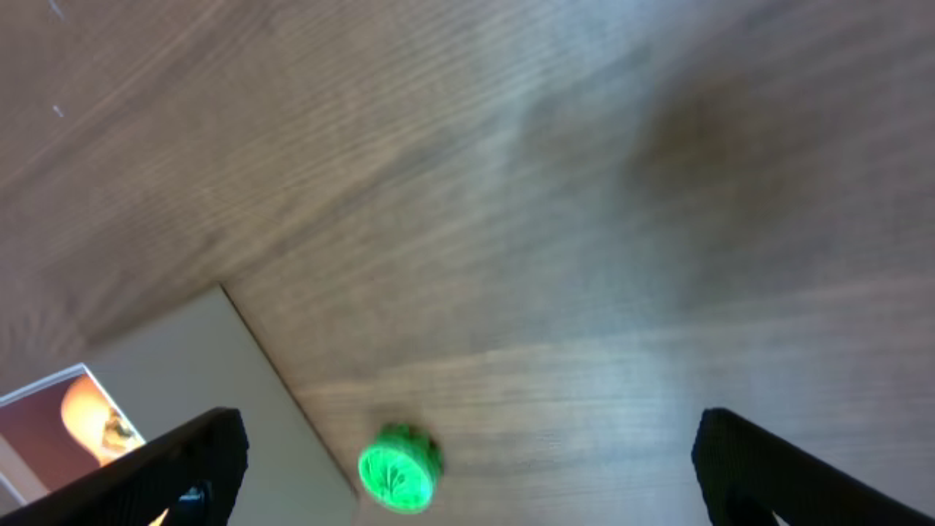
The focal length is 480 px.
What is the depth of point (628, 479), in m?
0.26
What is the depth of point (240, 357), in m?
0.31
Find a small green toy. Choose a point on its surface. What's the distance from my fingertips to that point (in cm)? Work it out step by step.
Where the fingertips would meet: pixel (462, 435), depth: about 9.5 cm
Small green toy: pixel (401, 462), depth: about 29.3 cm
Ahead = object depth - fingertip depth = 29.3 - 9.5 = 19.8 cm
Right of the fingertips: about -3.8 cm
Down from the fingertips: about 9.0 cm
Total distance = sqrt(ahead^2 + right^2 + down^2) = sqrt(19.8^2 + (-3.8)^2 + 9.0^2) = 22.1 cm
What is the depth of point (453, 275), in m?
0.25
